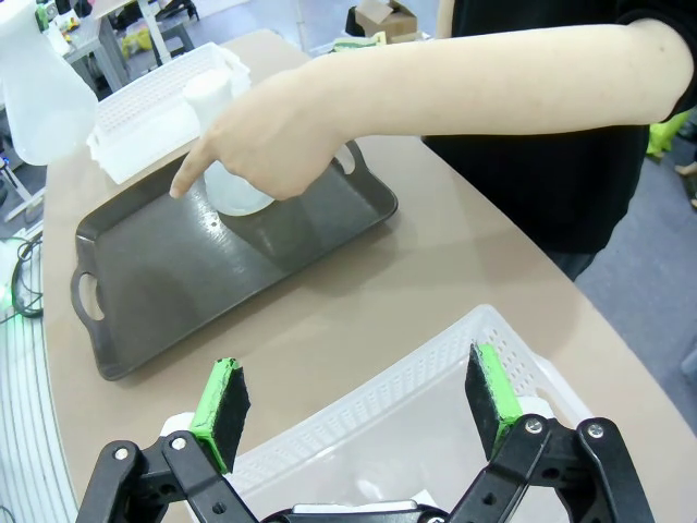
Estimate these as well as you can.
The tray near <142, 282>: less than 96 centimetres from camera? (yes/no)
Yes.
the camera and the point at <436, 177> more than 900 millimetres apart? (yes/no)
No.
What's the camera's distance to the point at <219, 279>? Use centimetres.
Approximately 43.2 centimetres.
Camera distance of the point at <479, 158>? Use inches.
Approximately 19.5 inches.
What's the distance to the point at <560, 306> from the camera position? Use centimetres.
Approximately 37.1 centimetres.
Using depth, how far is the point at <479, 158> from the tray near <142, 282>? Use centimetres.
Approximately 46.4 centimetres.
